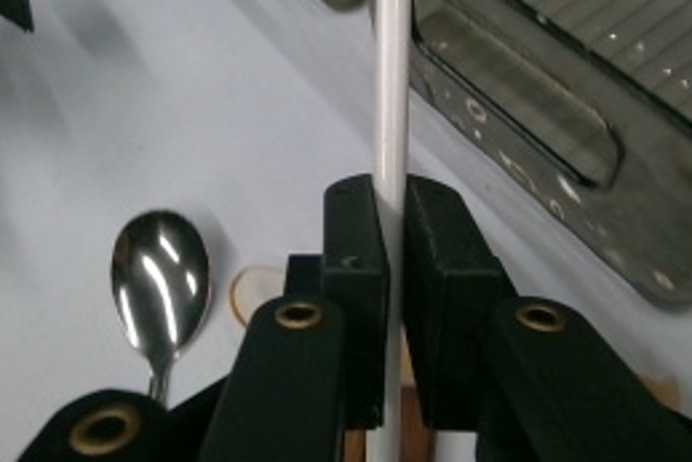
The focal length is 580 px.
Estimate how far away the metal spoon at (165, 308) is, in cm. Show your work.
Real span ≈ 2.9 cm
Opposite edges: (118, 308), (207, 308)
Span in the image = 207 - 118 = 89 px
Depth = focal length * real span / span in the image = 580 * 2.9 / 89 = 18.9 cm
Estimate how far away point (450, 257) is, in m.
0.07
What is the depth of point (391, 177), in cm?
9.4
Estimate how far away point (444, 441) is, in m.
0.16
